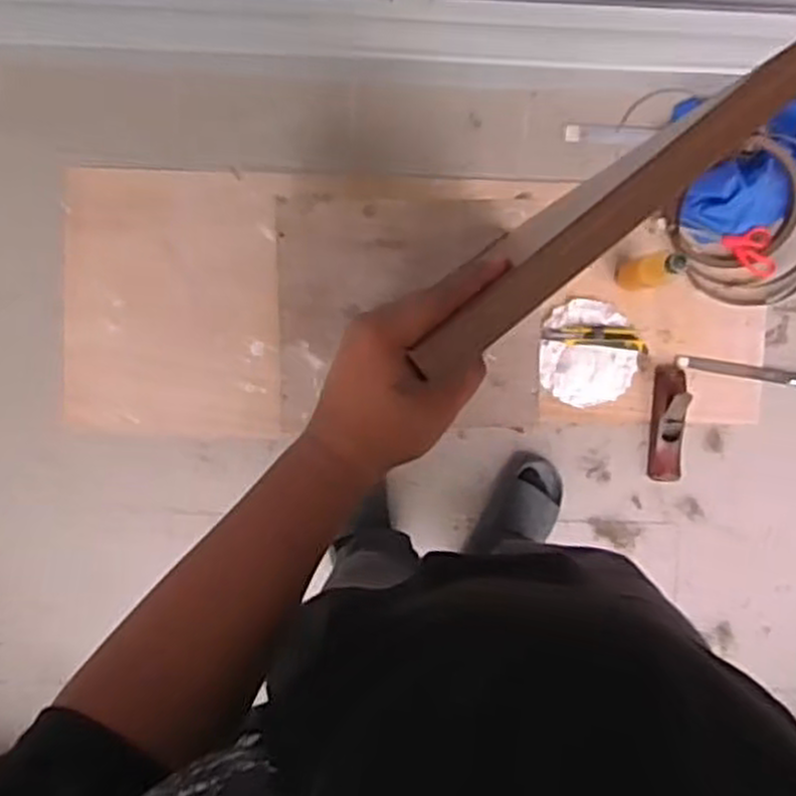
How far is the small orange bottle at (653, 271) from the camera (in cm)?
125.2
